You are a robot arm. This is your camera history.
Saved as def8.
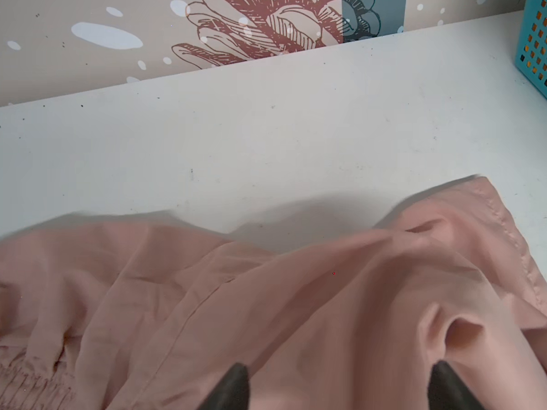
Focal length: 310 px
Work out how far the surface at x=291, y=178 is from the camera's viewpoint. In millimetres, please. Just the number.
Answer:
324
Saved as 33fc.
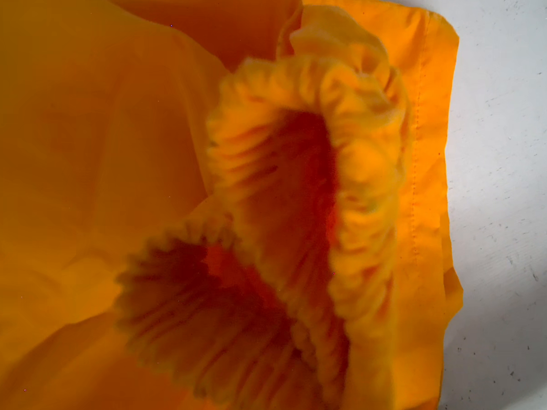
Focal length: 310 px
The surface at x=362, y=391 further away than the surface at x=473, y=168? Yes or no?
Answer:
no
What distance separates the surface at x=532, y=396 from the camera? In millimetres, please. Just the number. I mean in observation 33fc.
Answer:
234
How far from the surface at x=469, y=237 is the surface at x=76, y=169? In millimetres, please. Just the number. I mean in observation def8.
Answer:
403
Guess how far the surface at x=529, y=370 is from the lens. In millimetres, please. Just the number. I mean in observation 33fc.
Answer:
232
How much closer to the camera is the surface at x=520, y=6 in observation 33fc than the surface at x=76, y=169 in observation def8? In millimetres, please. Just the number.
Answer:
173
